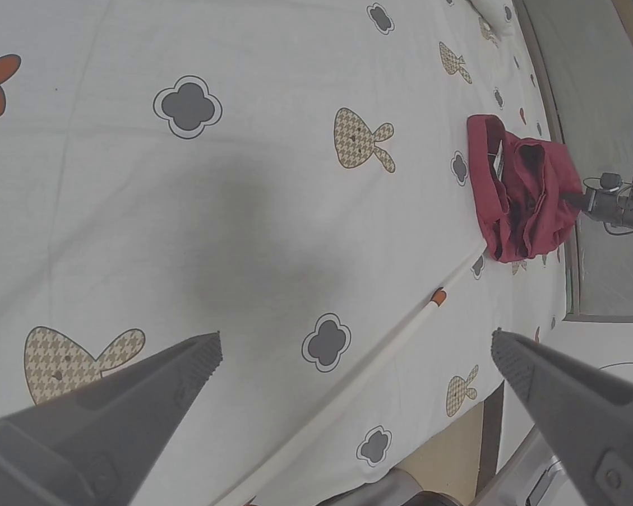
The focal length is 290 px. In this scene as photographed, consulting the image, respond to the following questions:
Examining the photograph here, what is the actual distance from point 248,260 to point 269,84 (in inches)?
5.57

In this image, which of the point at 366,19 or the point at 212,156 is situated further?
the point at 366,19

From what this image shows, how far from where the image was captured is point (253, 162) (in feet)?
0.688

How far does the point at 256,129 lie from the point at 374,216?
0.442 ft

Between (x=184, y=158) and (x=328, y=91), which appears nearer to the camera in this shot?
(x=184, y=158)

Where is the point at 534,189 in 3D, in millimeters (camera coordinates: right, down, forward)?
(320, -83, 351)

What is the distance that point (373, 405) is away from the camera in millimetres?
274

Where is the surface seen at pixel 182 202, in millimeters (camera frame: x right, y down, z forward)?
(-89, -31, 185)

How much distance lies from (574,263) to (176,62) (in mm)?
1031

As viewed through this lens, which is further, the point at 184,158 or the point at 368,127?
the point at 368,127

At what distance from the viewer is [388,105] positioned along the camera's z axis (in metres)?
0.285

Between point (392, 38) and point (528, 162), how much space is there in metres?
0.274

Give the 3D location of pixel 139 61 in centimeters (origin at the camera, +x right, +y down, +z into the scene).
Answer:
(-12.9, -12.5, 16.0)

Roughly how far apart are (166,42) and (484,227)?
1.414 ft

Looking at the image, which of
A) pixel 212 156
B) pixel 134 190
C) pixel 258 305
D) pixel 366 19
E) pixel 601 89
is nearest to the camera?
pixel 134 190

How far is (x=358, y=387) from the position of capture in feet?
0.857

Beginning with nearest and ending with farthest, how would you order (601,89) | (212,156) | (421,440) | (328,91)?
1. (212,156)
2. (328,91)
3. (421,440)
4. (601,89)

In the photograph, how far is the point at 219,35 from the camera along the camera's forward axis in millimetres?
187

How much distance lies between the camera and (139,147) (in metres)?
0.168

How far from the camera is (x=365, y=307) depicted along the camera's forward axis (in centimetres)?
26.8

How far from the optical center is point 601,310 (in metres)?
0.638

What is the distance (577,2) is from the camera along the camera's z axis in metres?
0.481

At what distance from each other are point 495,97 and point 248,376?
0.606m
